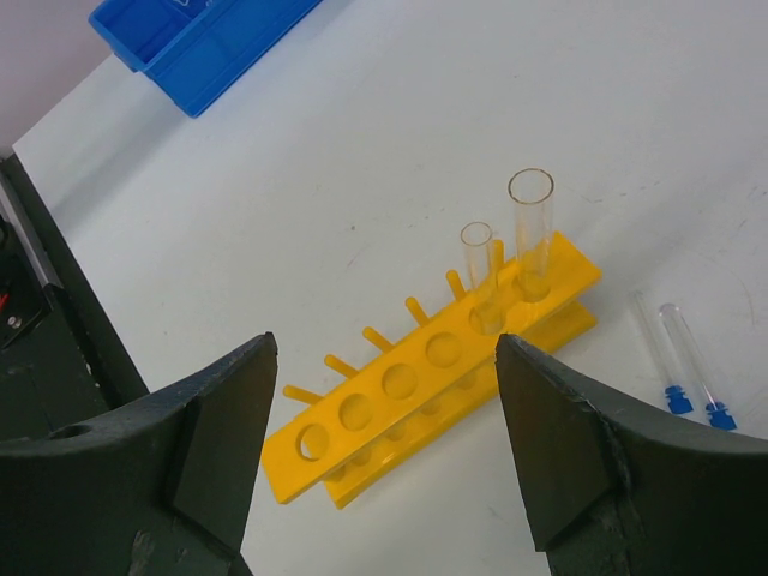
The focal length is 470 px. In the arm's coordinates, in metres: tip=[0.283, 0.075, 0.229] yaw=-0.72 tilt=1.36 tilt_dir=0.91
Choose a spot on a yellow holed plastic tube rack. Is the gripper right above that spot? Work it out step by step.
Yellow holed plastic tube rack: pixel (427, 378)
Where the gripper would land: (473, 443)
Offset right in the picture ≈ -0.013 m
Offset up in the picture ≈ 0.024 m
Picture right, in the arm's axes = (cos(yaw), sin(yaw)) = (cos(-0.72), sin(-0.72)) = (0.752, -0.659)
Picture up, in the arm's axes = (-sin(yaw), cos(yaw)) = (0.659, 0.752)
Move = offset right * picture right + offset up * picture up = -0.013 * (0.752, -0.659) + 0.024 * (0.659, 0.752) = (0.006, 0.027) m
Goal = tip + move = (0.283, 0.075) + (0.006, 0.027) = (0.289, 0.102) m
Distance to move = sqrt(0.006^2 + 0.027^2) = 0.028 m
Lined up (within 0.02 m)? 0.028 >= 0.02, so no
